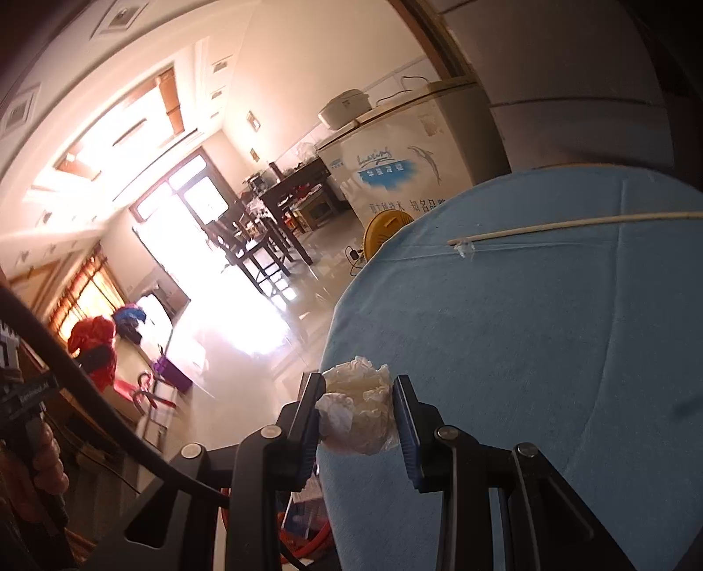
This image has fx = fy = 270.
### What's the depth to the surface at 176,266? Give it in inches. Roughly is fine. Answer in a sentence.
Looking through the camera, the surface at 176,266 is about 164 in away.

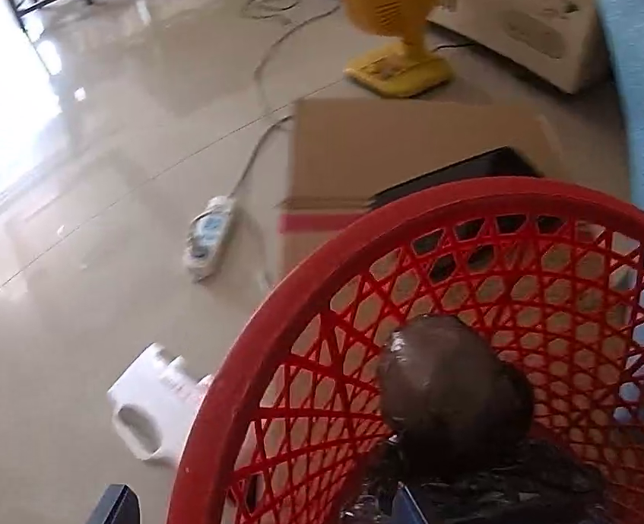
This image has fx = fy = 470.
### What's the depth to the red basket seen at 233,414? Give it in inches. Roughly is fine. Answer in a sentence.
Looking through the camera, the red basket seen at 233,414 is about 4 in away.

